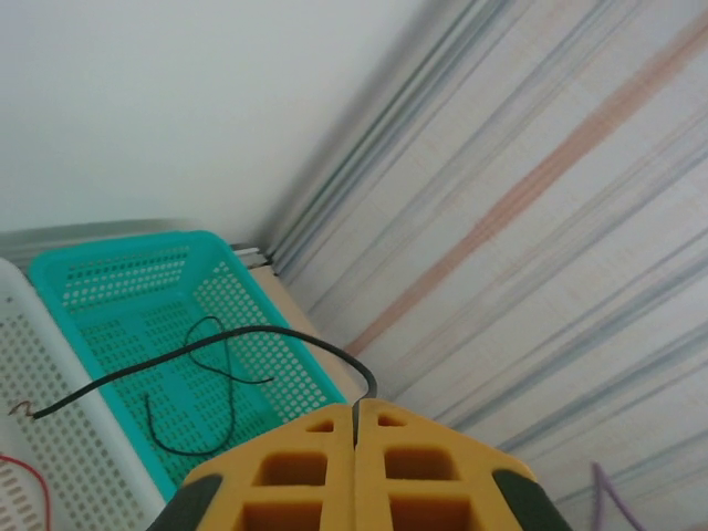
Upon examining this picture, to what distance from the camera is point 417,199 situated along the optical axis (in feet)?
2.440

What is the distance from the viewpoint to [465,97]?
679 millimetres

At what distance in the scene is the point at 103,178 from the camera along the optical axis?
0.532 metres

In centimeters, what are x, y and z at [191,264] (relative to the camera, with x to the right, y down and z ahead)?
(-23.3, 0.3, 63.8)

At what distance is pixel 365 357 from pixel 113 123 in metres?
0.581

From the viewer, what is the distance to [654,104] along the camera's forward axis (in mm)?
558

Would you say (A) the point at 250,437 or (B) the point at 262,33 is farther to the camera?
(A) the point at 250,437

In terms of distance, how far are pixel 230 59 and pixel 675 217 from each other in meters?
0.604

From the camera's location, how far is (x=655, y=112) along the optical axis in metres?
0.559

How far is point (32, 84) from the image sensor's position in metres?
0.392

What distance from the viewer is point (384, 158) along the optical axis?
2.507 feet

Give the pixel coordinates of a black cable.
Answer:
(217, 339)

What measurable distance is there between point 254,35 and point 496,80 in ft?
1.196

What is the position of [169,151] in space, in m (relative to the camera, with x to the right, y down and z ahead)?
(-0.238, -0.148, 0.568)

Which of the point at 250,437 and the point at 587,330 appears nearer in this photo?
the point at 250,437

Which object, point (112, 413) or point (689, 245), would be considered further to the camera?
point (689, 245)

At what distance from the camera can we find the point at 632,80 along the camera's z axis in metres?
0.566

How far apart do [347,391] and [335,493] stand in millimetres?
725
